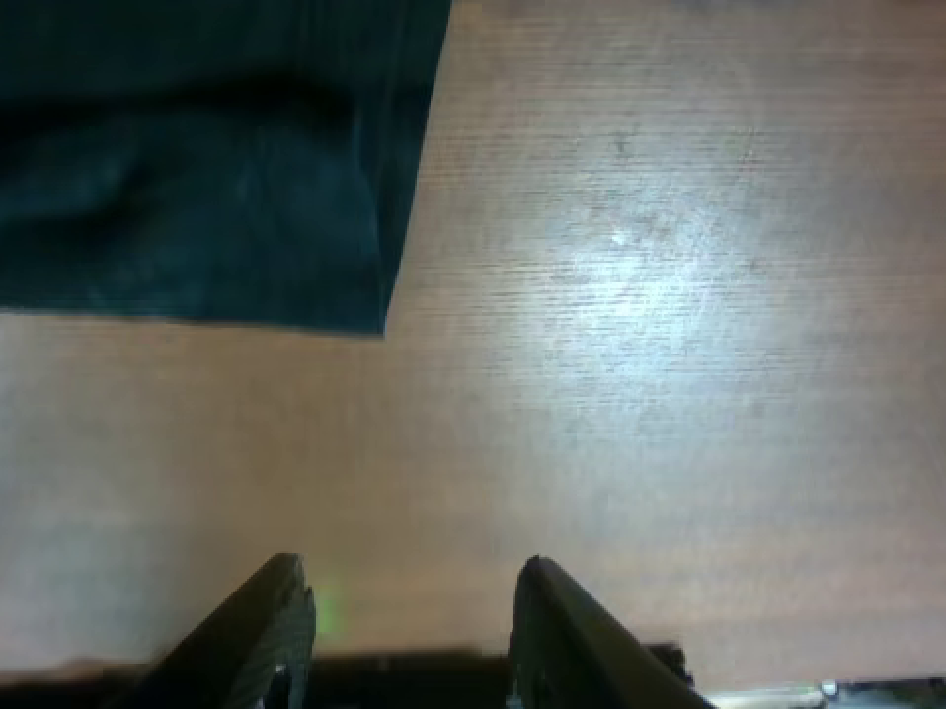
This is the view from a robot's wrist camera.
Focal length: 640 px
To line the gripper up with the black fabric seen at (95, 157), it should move 0.077 m left and 0.051 m up.
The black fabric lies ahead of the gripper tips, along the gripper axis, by 0.086 m.
